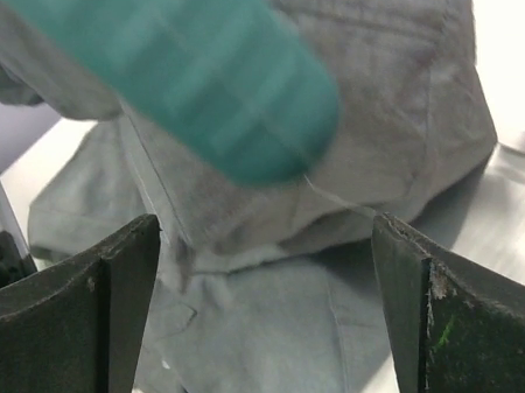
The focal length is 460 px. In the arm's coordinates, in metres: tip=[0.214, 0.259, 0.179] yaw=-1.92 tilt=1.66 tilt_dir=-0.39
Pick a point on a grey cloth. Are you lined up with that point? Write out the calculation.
Grey cloth: pixel (270, 343)
Spot straight below the gripper: (403, 384)
Offset right in the image: about -0.081 m
Offset up in the image: about 0.040 m
Image right, in the arm's axes = (cos(yaw), sin(yaw)) = (cos(-1.92), sin(-1.92)) = (-0.342, -0.940)
Image up, in the arm's axes = (-sin(yaw), cos(yaw)) = (0.940, -0.342)
Move = offset right * image right + offset up * image up = -0.081 * (-0.342, -0.940) + 0.040 * (0.940, -0.342) = (0.065, 0.062) m
Goal = tip + move = (0.214, 0.259) + (0.065, 0.062) = (0.279, 0.321) m
Length of the move = sqrt(0.065^2 + 0.062^2) = 0.090 m
Lined up (within 0.02 m)? 0.090 >= 0.02, so no
